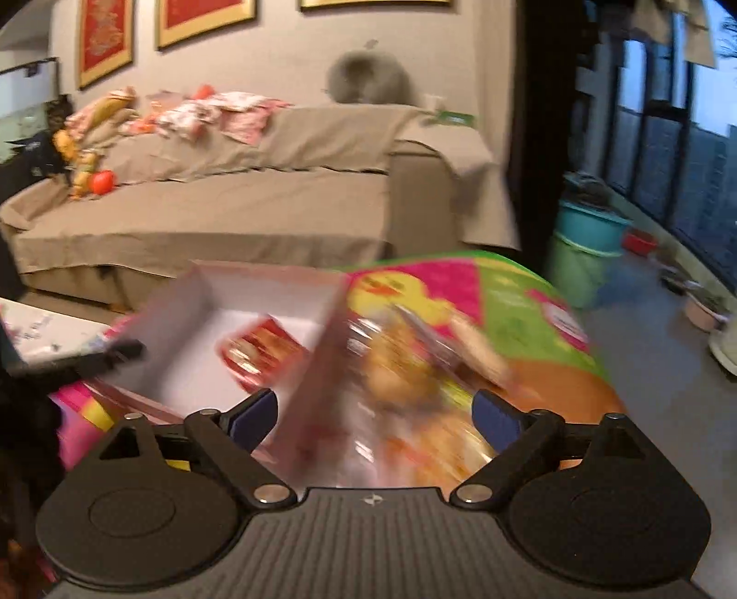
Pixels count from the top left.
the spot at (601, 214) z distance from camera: 108.6 centimeters
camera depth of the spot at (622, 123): 238.3 centimeters
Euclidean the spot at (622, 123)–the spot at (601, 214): 254.1 centimeters
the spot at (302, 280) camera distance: 35.1 centimeters
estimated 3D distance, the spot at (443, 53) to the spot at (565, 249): 99.5 centimeters
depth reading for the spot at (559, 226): 123.9 centimeters
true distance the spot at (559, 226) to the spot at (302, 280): 125.8 centimeters
